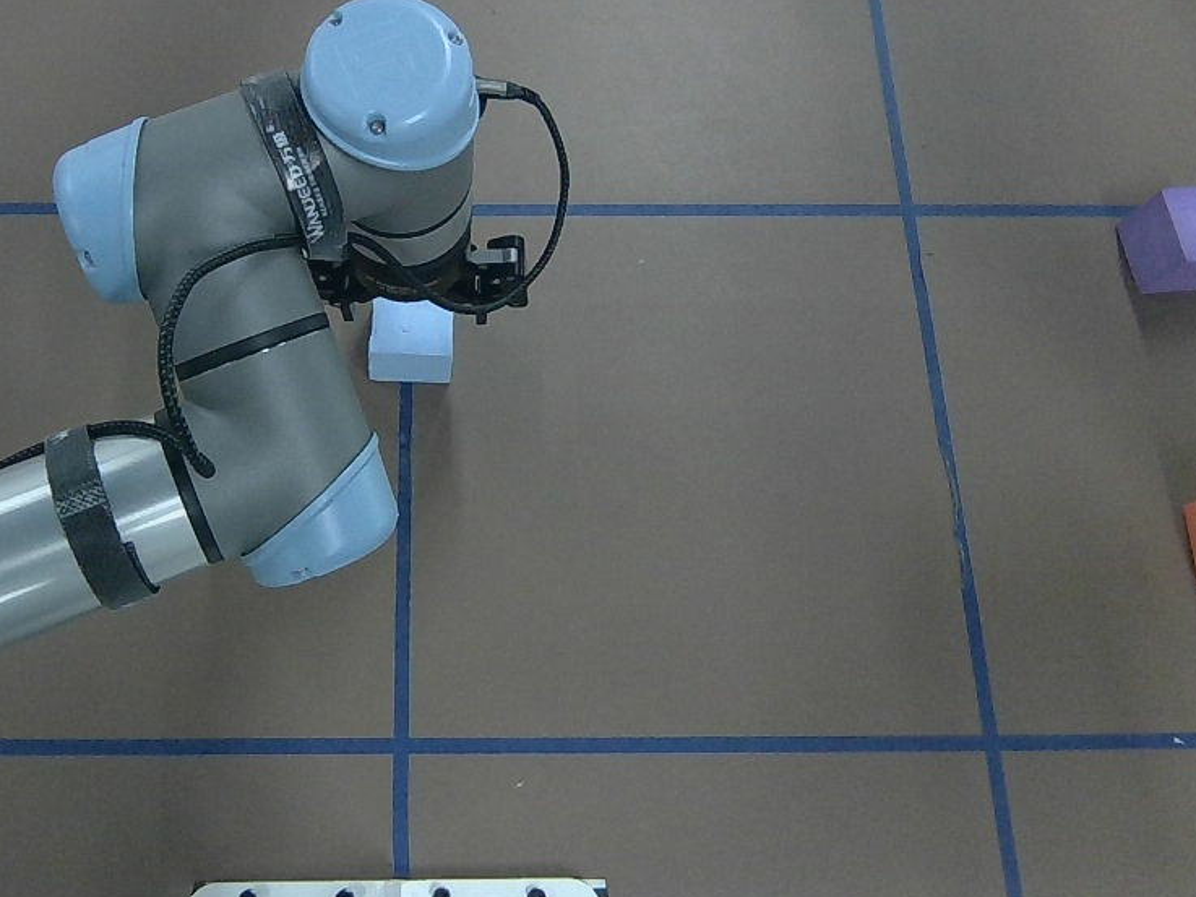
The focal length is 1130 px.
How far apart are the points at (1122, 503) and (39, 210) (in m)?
0.842
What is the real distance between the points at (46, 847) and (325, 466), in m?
0.409
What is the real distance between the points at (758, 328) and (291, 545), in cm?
48.8
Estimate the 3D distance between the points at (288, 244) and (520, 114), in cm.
46.6
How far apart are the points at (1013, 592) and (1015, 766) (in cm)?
11.6
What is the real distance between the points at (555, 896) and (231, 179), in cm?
50.1
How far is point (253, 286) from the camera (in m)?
0.496
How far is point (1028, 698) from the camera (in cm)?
77.2
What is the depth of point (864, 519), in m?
0.818
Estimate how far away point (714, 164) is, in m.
0.918
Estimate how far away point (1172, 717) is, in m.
0.772
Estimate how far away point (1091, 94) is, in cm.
94.1
